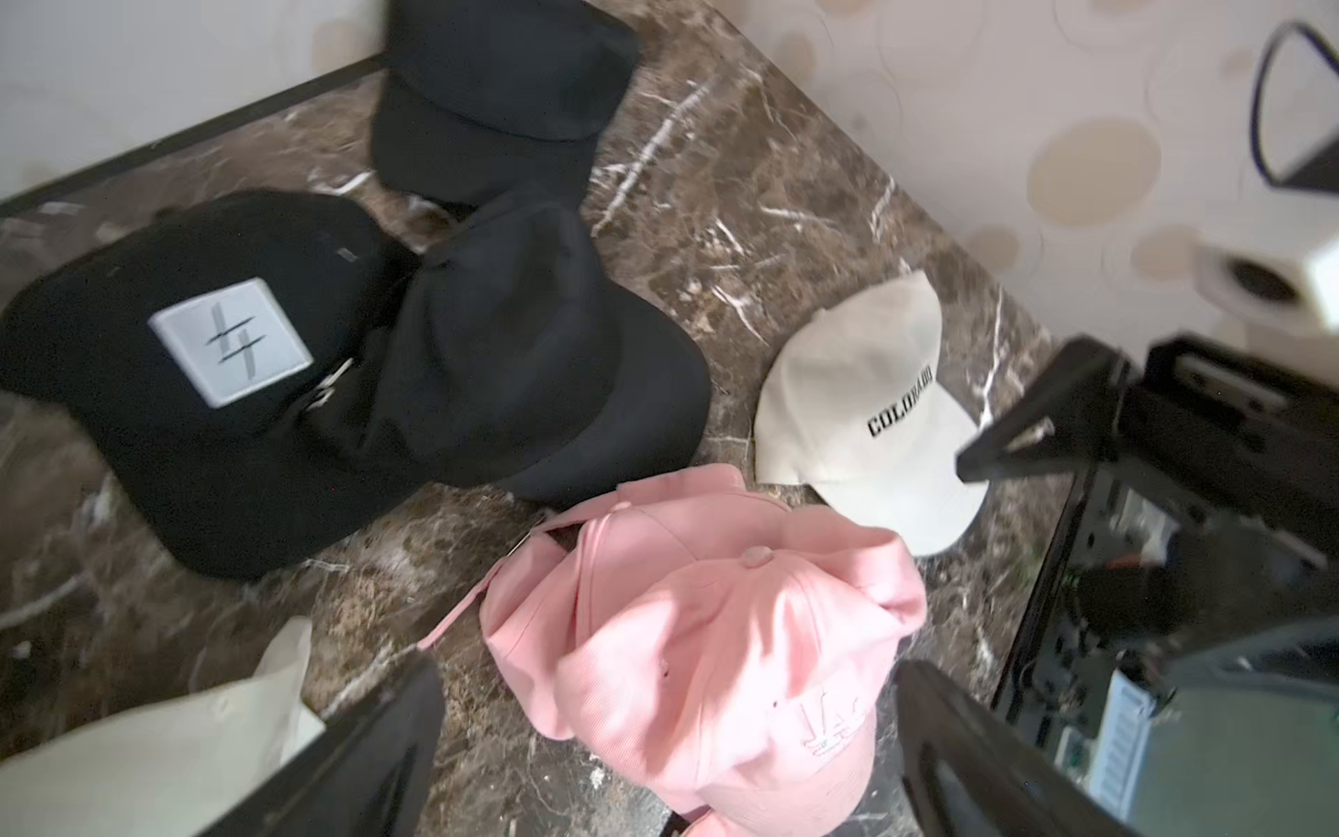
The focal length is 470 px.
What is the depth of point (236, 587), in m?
0.263
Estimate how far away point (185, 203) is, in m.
0.320
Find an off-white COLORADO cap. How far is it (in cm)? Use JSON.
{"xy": [862, 428], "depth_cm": 38.0}
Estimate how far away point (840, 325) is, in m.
0.380
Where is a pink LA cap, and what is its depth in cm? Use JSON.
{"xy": [694, 643], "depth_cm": 20.3}
